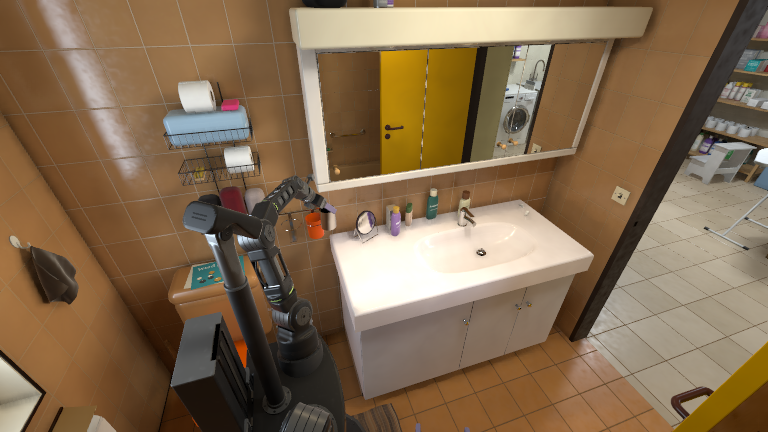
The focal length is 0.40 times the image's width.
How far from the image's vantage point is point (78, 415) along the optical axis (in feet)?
3.811

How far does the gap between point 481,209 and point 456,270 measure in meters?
0.522

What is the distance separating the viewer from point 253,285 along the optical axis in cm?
160.2

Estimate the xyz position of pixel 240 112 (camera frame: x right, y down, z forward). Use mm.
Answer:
(-557, -402, 1251)

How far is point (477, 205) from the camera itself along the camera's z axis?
2091 millimetres

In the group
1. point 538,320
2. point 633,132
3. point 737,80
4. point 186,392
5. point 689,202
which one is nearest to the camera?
point 186,392

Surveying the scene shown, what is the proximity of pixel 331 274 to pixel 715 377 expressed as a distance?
2.518 meters

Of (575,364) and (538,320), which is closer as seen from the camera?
(538,320)

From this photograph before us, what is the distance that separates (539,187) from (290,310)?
1831mm

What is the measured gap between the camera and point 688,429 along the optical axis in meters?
0.785

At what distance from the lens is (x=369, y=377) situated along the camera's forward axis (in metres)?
1.714

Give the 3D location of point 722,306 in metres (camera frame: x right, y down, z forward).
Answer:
(2.649, 0.708, 2.522)

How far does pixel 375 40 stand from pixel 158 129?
3.099 feet

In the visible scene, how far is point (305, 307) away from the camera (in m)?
1.099

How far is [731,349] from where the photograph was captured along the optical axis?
2208 mm

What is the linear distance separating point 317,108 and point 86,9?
795 millimetres

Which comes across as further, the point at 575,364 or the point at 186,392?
the point at 575,364

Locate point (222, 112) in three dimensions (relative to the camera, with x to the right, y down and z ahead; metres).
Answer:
(-0.620, -0.397, 1.236)

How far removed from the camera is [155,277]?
165.5cm

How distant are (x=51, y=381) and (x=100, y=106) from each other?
3.317 ft

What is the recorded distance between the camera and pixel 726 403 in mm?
700

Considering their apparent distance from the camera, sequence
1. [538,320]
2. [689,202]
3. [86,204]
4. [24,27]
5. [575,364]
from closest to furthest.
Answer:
1. [24,27]
2. [86,204]
3. [538,320]
4. [575,364]
5. [689,202]

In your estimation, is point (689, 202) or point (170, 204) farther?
point (689, 202)
